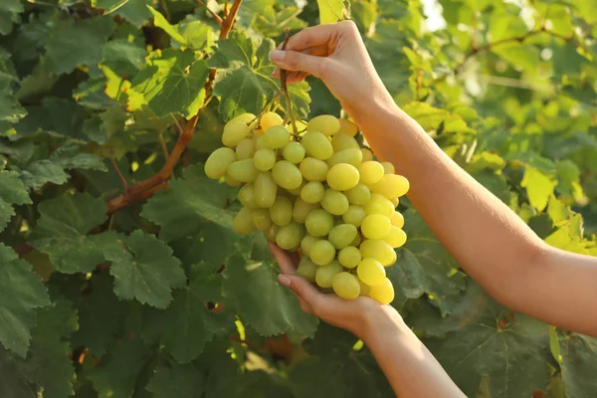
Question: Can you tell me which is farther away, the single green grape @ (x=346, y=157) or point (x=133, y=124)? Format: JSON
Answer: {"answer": "point (x=133, y=124)"}

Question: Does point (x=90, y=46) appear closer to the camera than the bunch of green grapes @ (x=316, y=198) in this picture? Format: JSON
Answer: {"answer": false}

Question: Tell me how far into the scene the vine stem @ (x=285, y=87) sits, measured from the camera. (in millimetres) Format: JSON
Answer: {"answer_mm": 978}

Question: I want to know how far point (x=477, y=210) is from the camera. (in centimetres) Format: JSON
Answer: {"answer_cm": 107.5}

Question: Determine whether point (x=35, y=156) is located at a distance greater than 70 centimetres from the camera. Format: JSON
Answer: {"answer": true}

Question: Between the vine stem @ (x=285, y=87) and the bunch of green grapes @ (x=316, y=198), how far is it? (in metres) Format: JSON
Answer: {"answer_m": 0.112}

